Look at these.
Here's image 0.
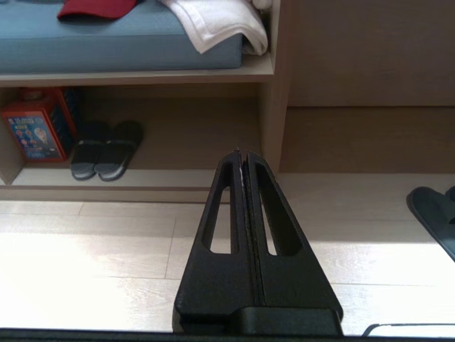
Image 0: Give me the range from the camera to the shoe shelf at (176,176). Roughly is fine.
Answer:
Around 94 cm.
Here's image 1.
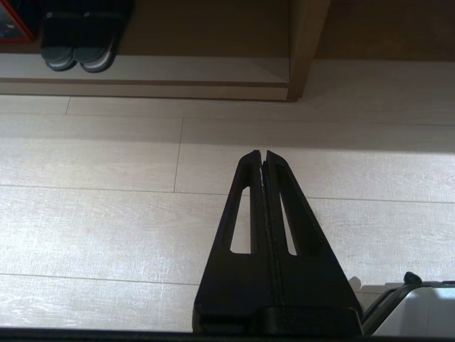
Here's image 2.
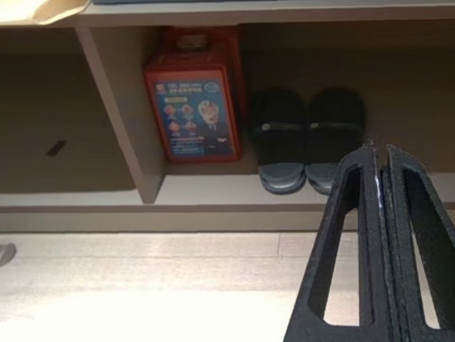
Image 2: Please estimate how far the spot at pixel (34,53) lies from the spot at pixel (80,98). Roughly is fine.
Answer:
Around 25 cm.
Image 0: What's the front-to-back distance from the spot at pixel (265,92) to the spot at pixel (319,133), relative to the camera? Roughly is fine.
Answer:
Around 38 cm.
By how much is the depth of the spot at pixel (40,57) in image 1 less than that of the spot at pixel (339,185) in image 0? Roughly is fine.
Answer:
23 cm.
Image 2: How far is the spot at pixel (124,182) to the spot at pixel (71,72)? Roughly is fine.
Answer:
Around 42 cm.
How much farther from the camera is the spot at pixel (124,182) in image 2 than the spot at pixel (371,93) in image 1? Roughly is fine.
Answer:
25 cm.
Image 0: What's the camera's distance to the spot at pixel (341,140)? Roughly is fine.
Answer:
Around 116 cm.
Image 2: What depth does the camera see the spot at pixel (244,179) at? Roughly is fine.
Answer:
Around 97 cm.
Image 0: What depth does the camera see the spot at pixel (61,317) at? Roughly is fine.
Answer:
Around 72 cm.
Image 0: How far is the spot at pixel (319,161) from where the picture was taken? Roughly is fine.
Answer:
Around 108 cm.
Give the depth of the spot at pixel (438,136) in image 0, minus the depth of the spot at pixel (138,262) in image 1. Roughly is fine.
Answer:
50 cm.
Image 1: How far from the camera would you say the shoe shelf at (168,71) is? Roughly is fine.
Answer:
Around 74 cm.
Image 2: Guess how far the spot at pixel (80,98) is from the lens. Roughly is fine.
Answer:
Around 124 cm.
